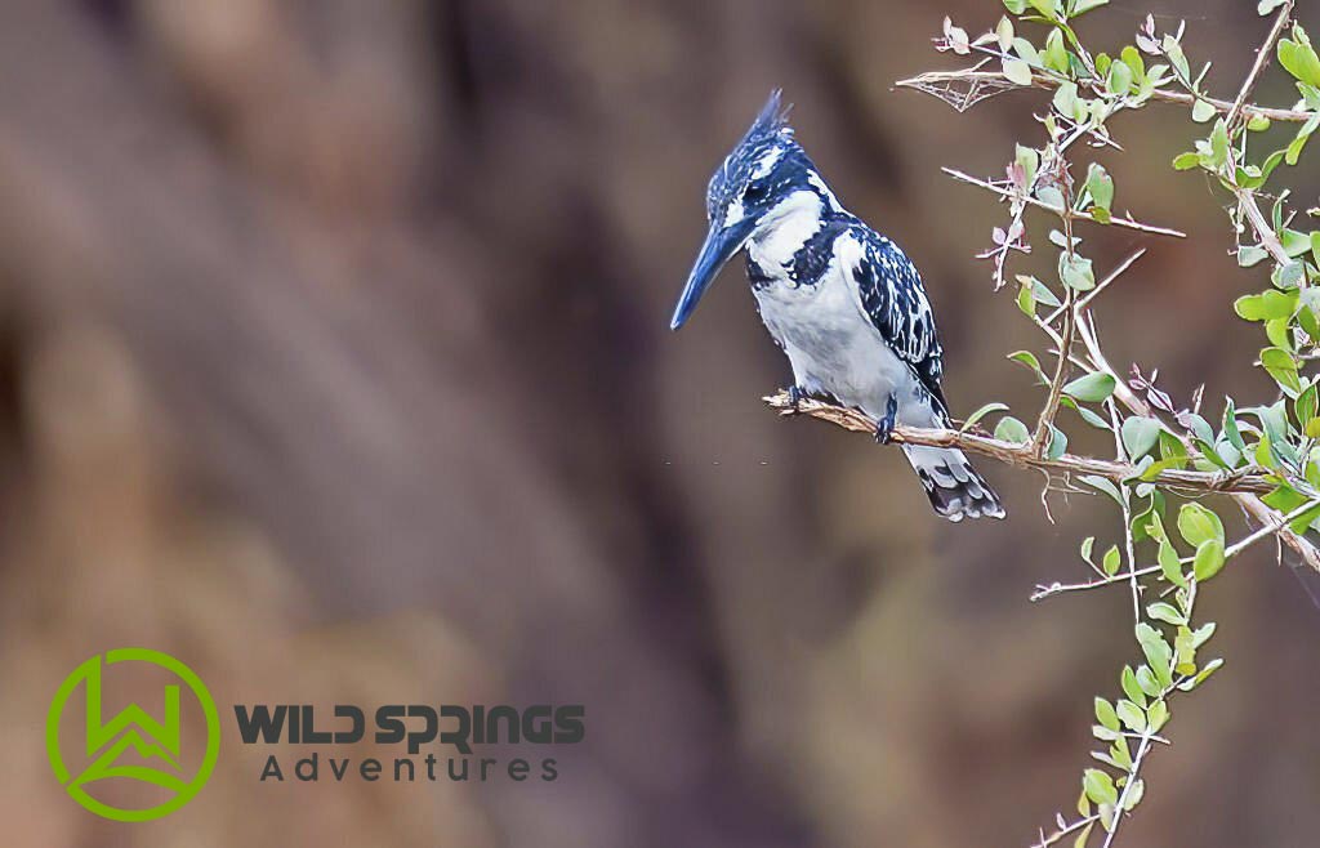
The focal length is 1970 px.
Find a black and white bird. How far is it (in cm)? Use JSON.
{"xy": [833, 300], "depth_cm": 89.3}
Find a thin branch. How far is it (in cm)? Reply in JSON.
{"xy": [1025, 451], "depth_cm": 70.7}
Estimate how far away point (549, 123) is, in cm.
117.2
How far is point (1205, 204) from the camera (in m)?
1.146
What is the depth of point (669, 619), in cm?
121.0
